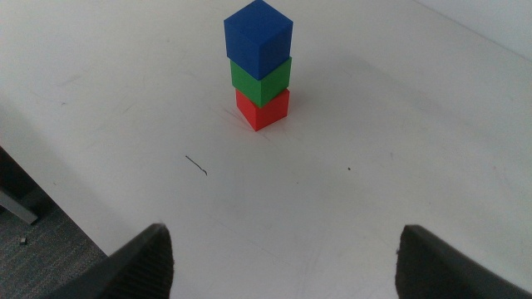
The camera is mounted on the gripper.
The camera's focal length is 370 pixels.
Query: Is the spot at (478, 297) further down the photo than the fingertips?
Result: Yes.
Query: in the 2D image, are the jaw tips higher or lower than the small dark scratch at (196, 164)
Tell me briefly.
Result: In the 2D image, the jaw tips appear lower than the small dark scratch at (196, 164).
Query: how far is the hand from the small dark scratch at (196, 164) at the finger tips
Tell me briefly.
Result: Around 13.6 in, I'd say.
